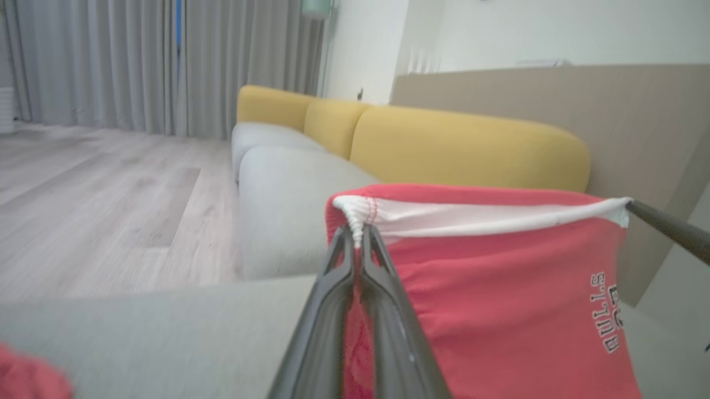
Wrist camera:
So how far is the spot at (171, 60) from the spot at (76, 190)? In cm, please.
212.6 centimetres

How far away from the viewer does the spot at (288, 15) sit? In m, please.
3.032 metres

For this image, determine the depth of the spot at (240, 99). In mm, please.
2460 millimetres

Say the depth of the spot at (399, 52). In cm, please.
175.7 centimetres

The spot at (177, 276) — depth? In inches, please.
35.6 inches

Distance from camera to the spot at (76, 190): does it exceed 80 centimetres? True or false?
True

